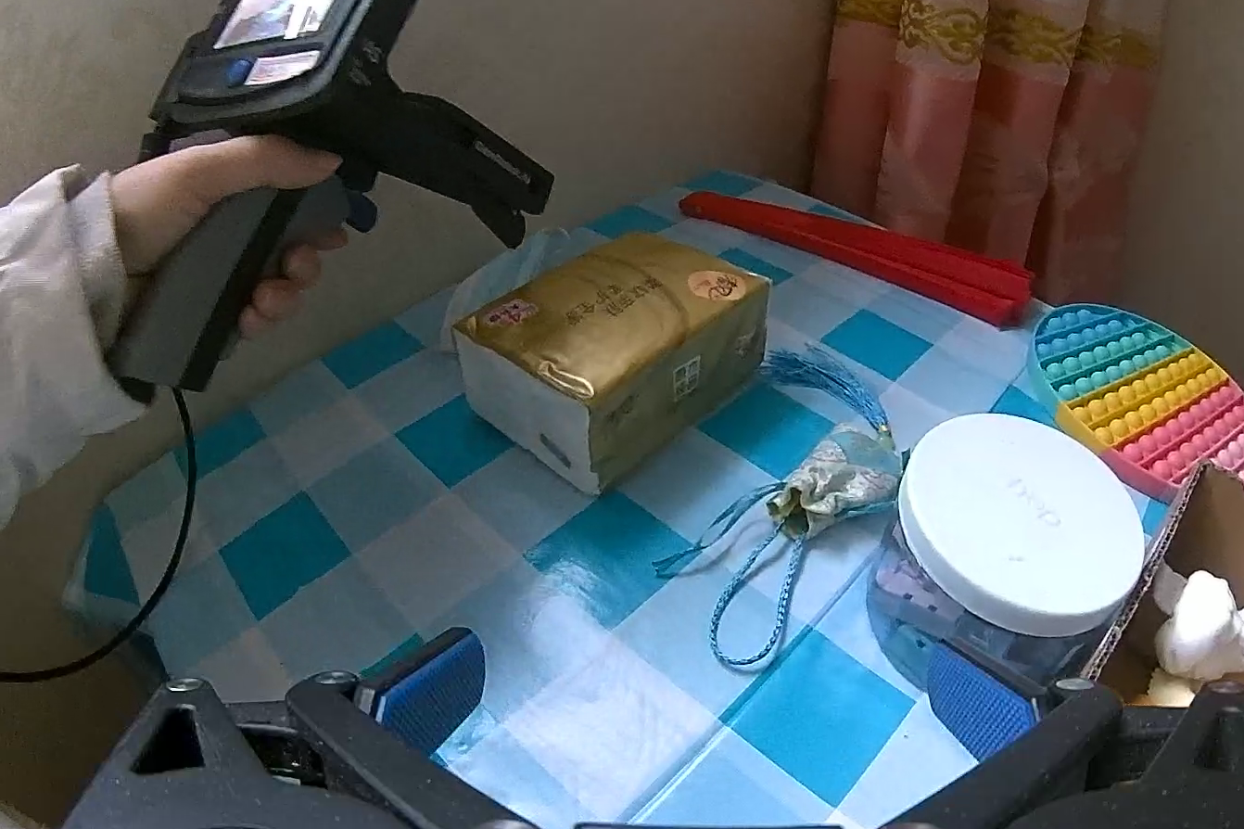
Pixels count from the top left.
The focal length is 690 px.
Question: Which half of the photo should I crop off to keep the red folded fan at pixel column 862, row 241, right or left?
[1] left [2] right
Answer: 1

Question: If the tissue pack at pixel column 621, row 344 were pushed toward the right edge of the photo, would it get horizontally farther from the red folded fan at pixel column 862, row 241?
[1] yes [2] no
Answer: 2

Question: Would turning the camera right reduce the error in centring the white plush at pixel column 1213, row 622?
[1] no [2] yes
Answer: 2

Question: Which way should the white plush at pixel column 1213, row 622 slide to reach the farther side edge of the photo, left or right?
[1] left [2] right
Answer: 1

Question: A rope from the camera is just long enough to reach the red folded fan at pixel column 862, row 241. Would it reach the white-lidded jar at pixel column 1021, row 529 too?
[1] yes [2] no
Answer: 1

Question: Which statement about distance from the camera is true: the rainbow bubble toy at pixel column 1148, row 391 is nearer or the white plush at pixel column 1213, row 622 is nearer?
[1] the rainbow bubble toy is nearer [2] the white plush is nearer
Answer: 2

